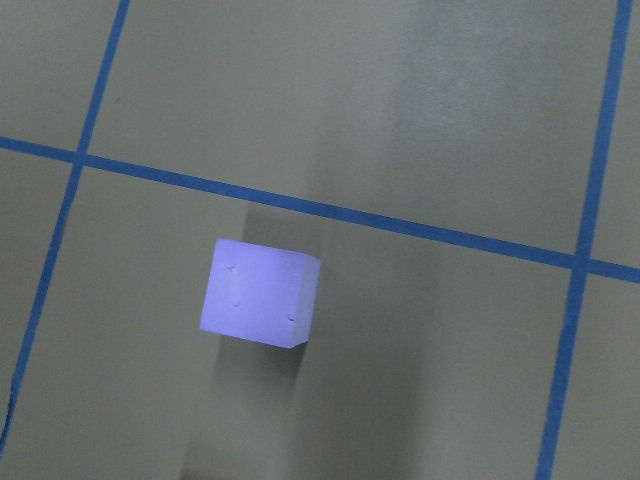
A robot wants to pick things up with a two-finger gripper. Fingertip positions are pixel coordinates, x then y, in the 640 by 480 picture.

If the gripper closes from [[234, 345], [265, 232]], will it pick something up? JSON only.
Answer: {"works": true}

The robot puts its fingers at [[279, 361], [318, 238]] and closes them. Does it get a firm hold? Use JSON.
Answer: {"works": true}

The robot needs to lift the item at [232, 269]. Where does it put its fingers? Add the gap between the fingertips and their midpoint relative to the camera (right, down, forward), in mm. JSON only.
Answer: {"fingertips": [[245, 346], [279, 238]], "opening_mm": 79, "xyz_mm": [-41, 38, 327]}

